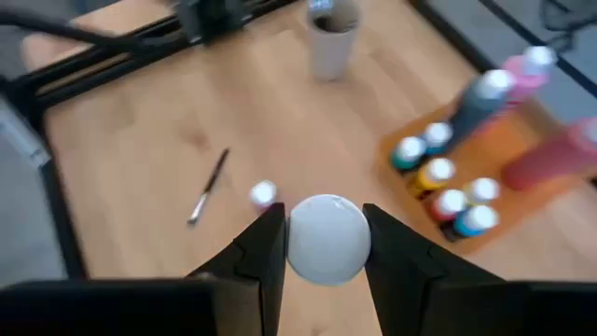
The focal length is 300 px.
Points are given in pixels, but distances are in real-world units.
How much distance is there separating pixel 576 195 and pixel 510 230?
0.123 meters

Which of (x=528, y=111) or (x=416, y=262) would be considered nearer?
(x=416, y=262)

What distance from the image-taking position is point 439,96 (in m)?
0.529

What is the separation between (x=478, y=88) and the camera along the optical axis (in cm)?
36.2

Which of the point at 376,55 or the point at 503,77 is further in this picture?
the point at 376,55

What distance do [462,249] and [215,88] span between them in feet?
1.538

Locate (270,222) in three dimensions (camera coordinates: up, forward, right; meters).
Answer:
(-0.016, 0.087, -0.008)

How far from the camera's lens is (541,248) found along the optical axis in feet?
1.403

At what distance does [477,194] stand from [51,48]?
0.776 m

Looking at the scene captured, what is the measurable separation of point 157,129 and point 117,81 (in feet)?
0.450

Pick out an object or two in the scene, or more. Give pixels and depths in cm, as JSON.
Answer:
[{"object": "white-capped bottle", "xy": [326, 236], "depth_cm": 9.3}]

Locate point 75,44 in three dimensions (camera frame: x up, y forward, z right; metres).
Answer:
(0.239, 0.589, -0.435)

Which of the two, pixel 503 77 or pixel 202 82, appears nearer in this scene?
pixel 503 77

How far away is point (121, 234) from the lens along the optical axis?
0.448 metres

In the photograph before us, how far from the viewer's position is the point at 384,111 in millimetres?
519

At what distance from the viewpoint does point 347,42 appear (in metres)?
0.449

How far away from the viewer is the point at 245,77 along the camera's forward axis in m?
0.551

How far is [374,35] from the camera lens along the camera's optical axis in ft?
1.920
